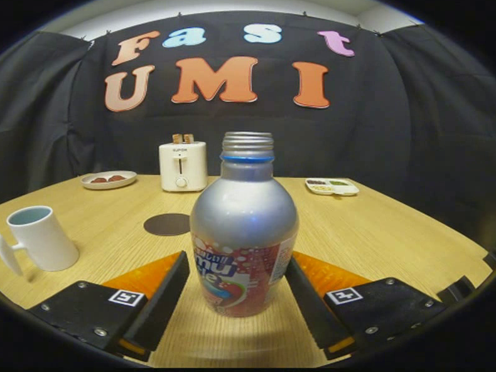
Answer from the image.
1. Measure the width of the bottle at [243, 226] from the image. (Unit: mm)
63 mm.
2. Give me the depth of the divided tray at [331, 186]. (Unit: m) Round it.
0.58 m.
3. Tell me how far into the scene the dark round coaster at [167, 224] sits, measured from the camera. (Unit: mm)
363 mm.
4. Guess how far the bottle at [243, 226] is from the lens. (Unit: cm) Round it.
10 cm.
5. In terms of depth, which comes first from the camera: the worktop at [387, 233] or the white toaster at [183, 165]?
The worktop.
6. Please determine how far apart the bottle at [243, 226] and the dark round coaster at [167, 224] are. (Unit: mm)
300 mm.
